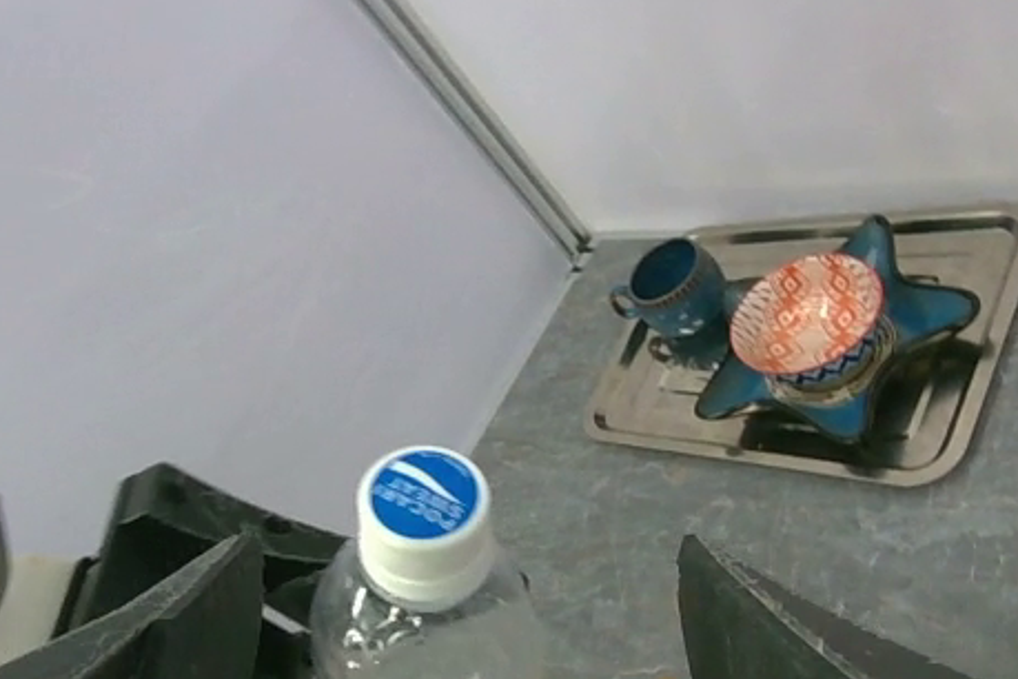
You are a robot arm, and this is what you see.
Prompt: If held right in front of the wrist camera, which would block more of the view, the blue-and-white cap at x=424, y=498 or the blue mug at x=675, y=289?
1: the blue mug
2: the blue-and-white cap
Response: 1

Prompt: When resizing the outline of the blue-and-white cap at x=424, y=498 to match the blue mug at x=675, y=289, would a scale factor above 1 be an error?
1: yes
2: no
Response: 2

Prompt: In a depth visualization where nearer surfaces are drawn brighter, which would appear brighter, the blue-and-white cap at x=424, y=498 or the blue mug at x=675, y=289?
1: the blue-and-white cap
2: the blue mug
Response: 1

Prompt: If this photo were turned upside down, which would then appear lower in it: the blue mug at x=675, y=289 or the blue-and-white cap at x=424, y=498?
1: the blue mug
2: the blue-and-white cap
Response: 1

